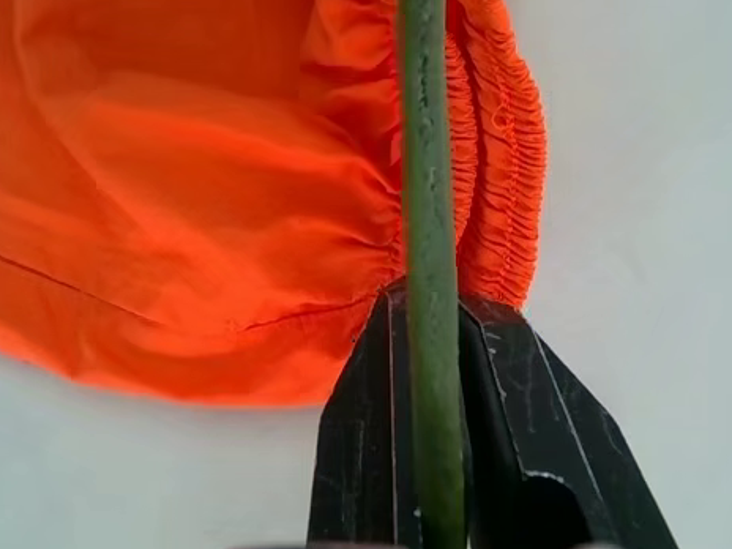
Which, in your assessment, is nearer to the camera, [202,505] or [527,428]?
[527,428]

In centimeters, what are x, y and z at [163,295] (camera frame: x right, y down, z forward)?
(-5.5, 0.6, 17.3)

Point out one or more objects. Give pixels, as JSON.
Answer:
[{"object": "wire hanger", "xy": [428, 172]}]

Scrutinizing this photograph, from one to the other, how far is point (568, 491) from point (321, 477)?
0.078 feet

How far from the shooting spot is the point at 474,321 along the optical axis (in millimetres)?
75

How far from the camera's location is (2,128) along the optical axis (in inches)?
7.08

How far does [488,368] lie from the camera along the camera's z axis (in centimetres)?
6.9

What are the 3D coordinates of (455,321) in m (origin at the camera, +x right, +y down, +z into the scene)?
(0.010, 0.005, 0.067)

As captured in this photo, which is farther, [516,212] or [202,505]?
[202,505]

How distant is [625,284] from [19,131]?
205mm

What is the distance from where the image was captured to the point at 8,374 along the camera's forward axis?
17.9cm

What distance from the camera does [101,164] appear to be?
17.3cm

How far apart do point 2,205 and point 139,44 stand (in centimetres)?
6.1

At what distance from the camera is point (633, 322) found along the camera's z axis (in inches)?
8.89

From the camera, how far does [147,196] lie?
172 mm

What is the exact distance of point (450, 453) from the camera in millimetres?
62

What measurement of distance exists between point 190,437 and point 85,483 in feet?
0.10

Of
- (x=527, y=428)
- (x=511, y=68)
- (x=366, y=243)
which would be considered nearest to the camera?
(x=527, y=428)
